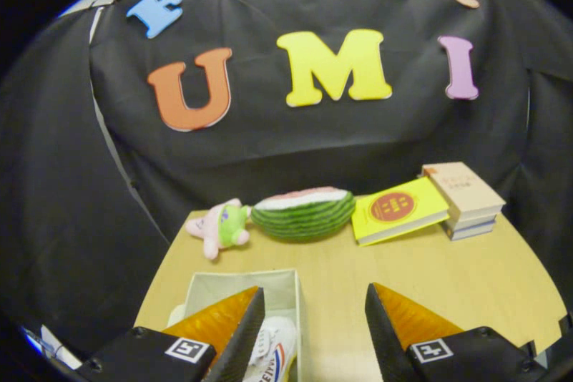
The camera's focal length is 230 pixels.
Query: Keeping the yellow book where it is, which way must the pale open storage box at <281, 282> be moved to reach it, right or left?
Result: right
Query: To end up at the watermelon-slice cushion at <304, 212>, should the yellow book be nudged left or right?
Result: left
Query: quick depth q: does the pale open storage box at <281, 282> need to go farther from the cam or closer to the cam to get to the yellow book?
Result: farther
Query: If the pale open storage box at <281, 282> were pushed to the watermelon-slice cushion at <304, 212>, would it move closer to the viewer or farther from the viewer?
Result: farther
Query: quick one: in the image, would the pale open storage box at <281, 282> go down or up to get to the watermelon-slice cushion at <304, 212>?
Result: up
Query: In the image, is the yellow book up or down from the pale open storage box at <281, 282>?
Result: up
